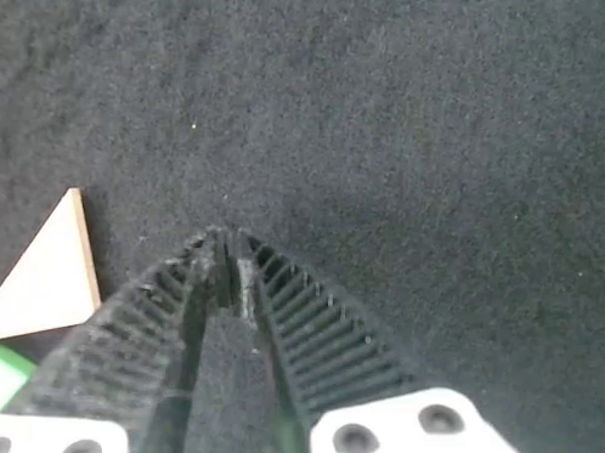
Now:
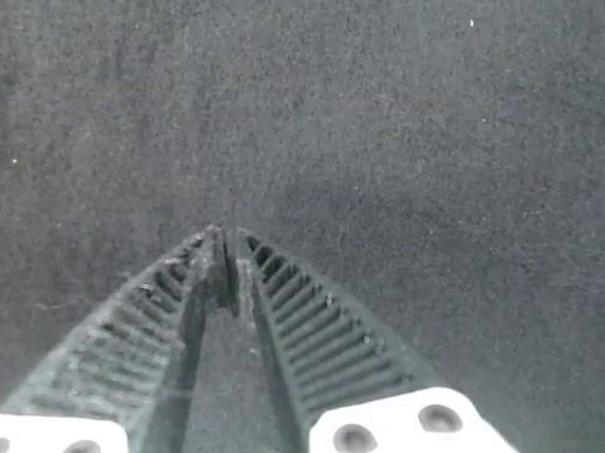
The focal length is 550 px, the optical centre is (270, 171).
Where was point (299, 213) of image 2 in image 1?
[457, 231]
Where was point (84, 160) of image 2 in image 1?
[260, 139]
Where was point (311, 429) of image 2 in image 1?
on the gripper
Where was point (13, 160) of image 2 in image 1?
[194, 126]
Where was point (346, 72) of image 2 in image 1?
[531, 101]
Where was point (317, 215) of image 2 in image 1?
[474, 236]
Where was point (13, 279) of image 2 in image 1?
[174, 241]
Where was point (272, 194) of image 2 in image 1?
[435, 208]
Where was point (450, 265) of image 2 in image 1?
[592, 310]
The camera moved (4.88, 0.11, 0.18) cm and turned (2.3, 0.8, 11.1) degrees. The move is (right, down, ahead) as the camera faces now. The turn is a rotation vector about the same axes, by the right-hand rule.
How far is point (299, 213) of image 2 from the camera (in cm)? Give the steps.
Same point in image 1: (457, 231)
Lens distortion: small
With the camera's turn undone = (457, 231) rotated by (-2.3, -0.8, -11.1) degrees = (459, 217)
Parallax in x = 459 - 299 = 160 px
Pixels from centre = 459 - 270 = 189 px
Depth = (focal length * move right - pixels from centre * move ahead) / parallax = (550 * 4.88 - 189 * 0.18) / 160 = (2684 - 34.02) / 160 = 2649.98 / 160 = 16.6 cm
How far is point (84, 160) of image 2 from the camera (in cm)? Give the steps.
Same point in image 1: (260, 139)
Lens distortion: small
With the camera's turn undone = (260, 139) rotated by (-2.3, -0.8, -11.1) degrees = (249, 164)
Parallax in x = 249 - 84 = 165 px
Pixels from centre = 249 - 270 = -21 px
Depth = (focal length * move right - pixels from centre * move ahead) / parallax = (550 * 4.88 - (-21) * 0.18) / 165 = (2684 - (-3.78)) / 165 = 2687.78 / 165 = 16.3 cm
